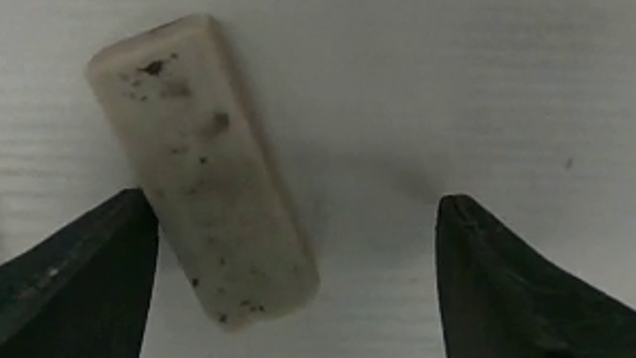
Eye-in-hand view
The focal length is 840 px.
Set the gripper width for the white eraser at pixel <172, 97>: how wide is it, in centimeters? 2.2
